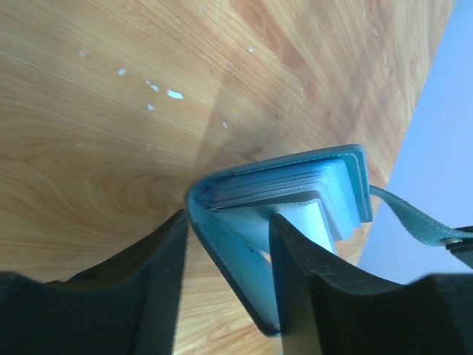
What's the forward offset of the small white scrap at <177, 95> from the fingertips along the tool axis? 3 cm.
aligned with the small white scrap at <177, 95> within 2.7 cm? (yes/no) No.
